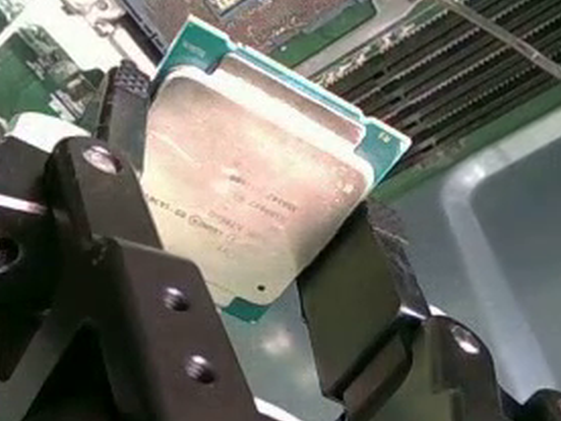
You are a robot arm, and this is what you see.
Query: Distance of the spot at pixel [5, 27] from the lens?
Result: 22 cm
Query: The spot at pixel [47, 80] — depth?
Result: 23 cm
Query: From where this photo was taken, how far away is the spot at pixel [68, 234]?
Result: 10 cm
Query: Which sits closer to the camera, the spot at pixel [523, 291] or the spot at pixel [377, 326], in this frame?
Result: the spot at pixel [377, 326]
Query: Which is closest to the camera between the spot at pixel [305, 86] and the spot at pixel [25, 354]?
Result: the spot at pixel [25, 354]
